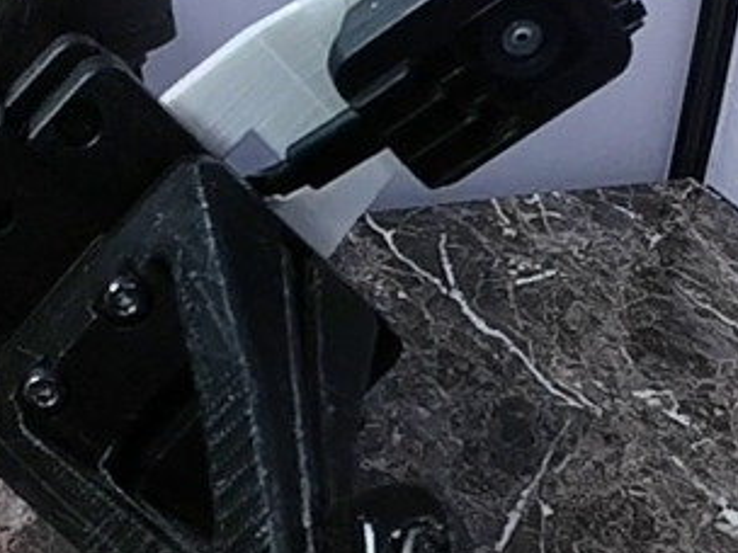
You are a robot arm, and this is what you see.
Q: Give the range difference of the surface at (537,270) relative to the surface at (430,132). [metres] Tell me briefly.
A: Approximately 0.496 m.
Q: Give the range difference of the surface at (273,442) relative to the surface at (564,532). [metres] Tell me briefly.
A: Approximately -0.320 m.
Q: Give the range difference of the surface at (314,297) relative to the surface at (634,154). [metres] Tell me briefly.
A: Approximately -0.697 m.
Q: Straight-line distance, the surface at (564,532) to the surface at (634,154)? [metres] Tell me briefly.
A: Around 0.523 m, point to point.
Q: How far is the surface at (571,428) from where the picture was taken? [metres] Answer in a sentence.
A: I'd say 0.492 m.
